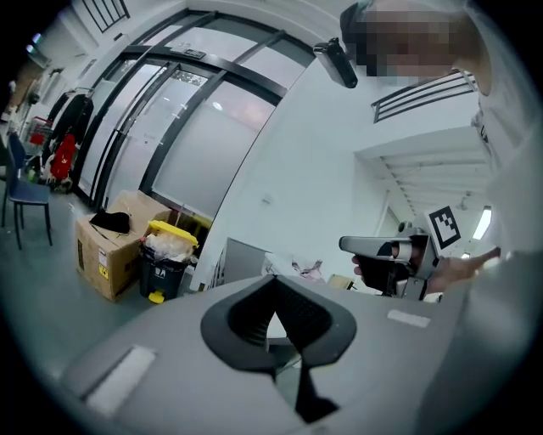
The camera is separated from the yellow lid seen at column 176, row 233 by 75 centimeters.
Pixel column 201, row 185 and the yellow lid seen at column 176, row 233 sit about 74 centimeters from each other.
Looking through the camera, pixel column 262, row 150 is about 116 centimeters away.
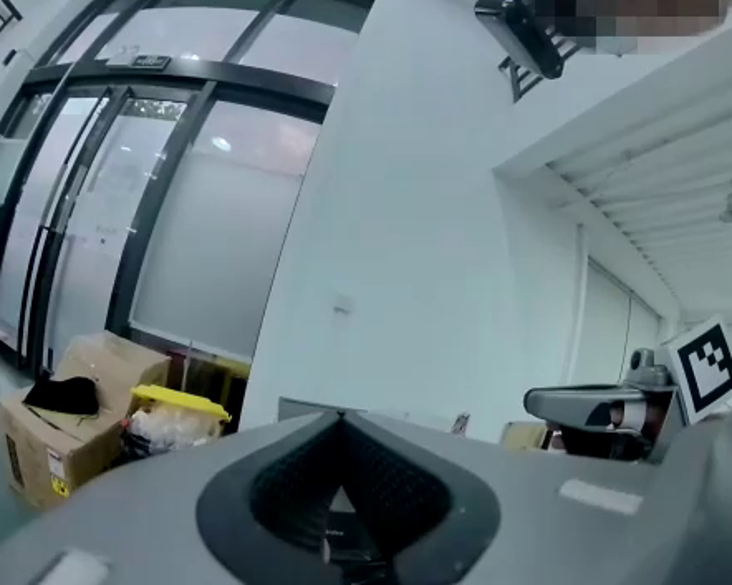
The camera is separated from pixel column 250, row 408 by 107 centimeters.
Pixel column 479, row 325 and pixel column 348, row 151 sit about 126 centimeters from each other.
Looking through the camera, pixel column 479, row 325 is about 148 centimeters away.
